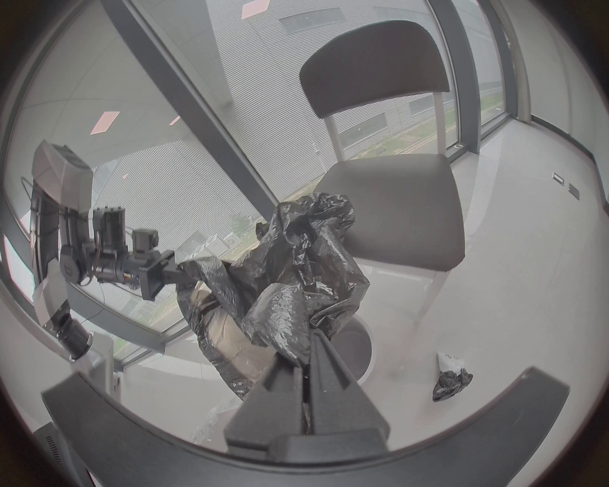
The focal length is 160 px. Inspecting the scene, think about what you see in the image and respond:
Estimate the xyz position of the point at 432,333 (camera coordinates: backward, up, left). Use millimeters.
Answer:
(-437, -310, -448)

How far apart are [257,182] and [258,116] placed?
0.274m

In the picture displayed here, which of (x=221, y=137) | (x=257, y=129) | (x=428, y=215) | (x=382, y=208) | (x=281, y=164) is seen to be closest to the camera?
(x=428, y=215)

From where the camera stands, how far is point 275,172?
2.188 feet

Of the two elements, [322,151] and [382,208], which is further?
[322,151]

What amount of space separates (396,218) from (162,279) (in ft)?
1.366

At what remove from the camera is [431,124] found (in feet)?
2.353

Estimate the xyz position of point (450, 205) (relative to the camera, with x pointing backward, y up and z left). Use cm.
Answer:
(-23.2, 7.0, -26.5)

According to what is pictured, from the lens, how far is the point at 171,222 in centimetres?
62.3

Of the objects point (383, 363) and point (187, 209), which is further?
point (187, 209)

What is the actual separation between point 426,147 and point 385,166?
824mm

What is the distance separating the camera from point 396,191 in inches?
12.37

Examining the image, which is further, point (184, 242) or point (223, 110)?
point (184, 242)

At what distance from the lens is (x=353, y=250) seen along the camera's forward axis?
0.953 feet

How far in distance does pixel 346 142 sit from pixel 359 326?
74.3 centimetres

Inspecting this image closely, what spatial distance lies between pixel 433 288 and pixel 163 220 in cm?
98.2

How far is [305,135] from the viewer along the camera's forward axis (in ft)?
1.993

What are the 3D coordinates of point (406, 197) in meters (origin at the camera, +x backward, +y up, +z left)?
(-0.291, 0.094, -0.206)

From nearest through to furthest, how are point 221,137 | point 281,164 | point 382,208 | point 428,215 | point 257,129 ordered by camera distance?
point 428,215, point 382,208, point 221,137, point 257,129, point 281,164

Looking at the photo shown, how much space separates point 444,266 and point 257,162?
0.683m

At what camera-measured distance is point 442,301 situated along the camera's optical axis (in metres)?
0.480

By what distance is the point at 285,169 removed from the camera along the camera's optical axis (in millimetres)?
670

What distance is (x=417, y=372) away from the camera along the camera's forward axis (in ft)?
1.265
